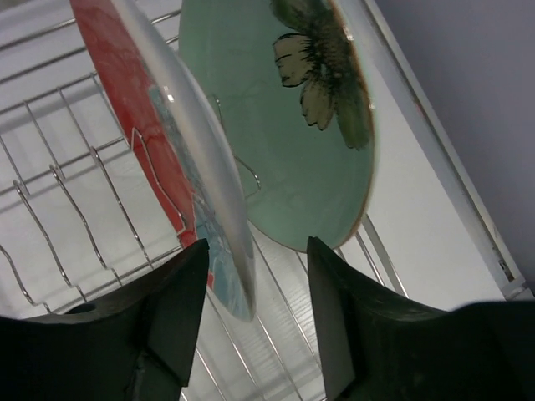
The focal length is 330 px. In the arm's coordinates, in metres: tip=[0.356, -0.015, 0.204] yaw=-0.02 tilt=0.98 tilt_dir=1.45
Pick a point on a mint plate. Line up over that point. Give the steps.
Mint plate: at (292, 142)
Where the gripper would land: (239, 239)
Error right in the image ~ 0.028 m
Error up in the image ~ 0.063 m
Image right, in the arm's axes = (cos(yaw), sin(yaw)) = (cos(-0.02), sin(-0.02)) = (1.000, -0.020)
Image up, in the arm's axes = (-sin(yaw), cos(yaw)) = (0.020, 1.000)
Move = error right * image right + error up * image up = 0.028 * (1.000, -0.020) + 0.063 * (0.020, 1.000) = (0.029, 0.062) m
Target = tip + move = (0.356, -0.015) + (0.029, 0.062) = (0.385, 0.047) m
Distance to move = sqrt(0.029**2 + 0.062**2) = 0.068 m
Lined up already (within 0.02 m)? 0.068 >= 0.02, so no
